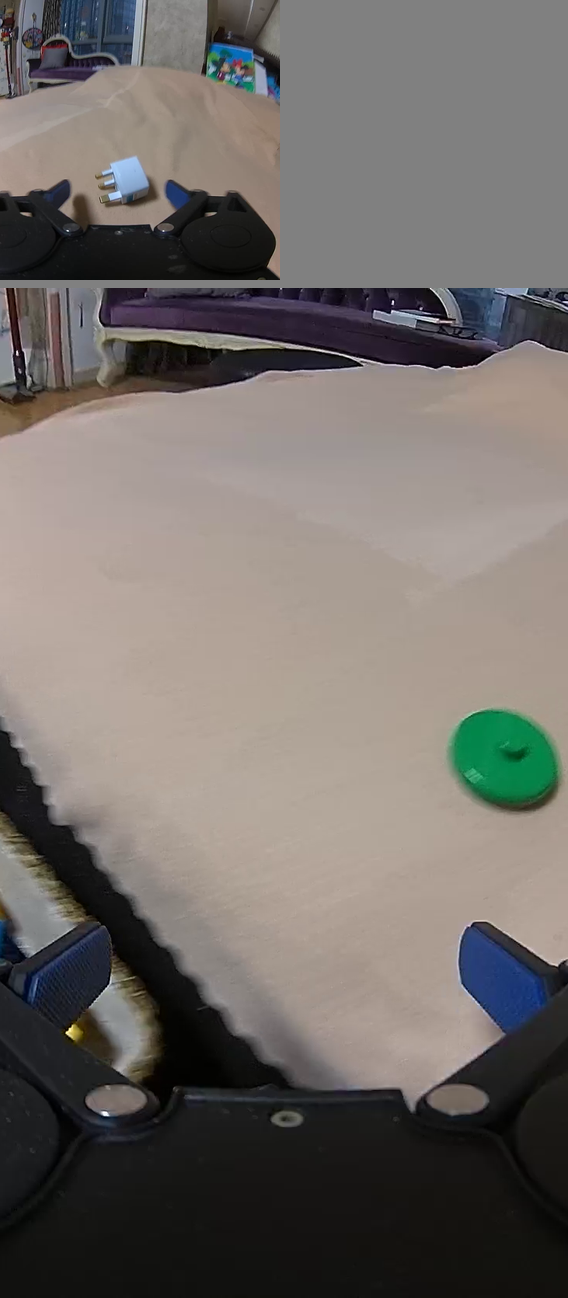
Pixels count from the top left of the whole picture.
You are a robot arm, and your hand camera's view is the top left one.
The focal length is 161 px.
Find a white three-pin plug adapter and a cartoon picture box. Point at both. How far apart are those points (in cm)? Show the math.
White three-pin plug adapter: at (129, 183), depth ≈ 14.3 cm
Cartoon picture box: at (231, 66), depth ≈ 56.2 cm
Difference in the image plane ≈ 65.4 cm
Depth difference = 56.2 − 14.3 = 41.9 cm
Distance = √(difference in the image plane² + depth difference²) = √(65.4² + 41.9²) = 77.7 cm
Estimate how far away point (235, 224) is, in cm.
4.8
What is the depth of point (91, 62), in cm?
196.7
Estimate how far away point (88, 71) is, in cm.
146.8
